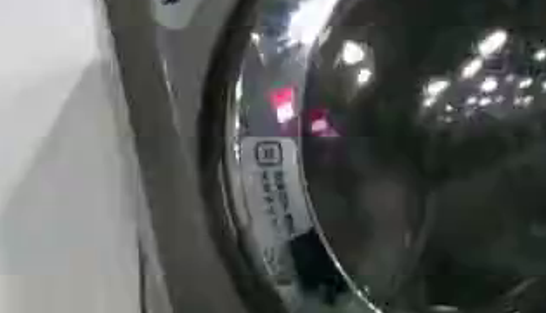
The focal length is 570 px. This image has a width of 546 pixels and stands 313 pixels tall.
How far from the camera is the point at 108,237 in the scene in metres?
1.198

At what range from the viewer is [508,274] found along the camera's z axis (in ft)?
2.124

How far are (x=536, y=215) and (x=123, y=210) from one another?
2.719ft

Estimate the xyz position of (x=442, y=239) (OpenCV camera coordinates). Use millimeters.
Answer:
(182, 91, 638)

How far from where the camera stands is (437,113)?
660 millimetres

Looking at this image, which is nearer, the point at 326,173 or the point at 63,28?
the point at 326,173

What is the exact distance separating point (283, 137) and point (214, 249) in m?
0.130

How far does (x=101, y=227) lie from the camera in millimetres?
1197

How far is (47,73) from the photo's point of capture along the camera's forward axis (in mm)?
1228

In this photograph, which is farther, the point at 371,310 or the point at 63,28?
the point at 63,28

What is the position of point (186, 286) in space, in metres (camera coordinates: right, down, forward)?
(-0.087, 0.130, 0.560)

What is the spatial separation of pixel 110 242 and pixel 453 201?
78.6 cm

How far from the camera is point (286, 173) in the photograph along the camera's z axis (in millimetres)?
540

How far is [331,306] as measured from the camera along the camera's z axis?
530mm

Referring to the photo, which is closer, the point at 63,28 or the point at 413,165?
the point at 413,165

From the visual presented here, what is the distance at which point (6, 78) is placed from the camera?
3.931ft

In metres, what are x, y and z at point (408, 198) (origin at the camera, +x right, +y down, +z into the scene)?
(0.144, 0.046, 0.638)

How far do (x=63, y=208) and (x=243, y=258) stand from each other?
0.765 m

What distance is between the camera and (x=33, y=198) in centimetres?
116.6

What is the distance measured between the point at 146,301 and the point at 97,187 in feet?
0.883

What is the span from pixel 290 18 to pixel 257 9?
0.107ft
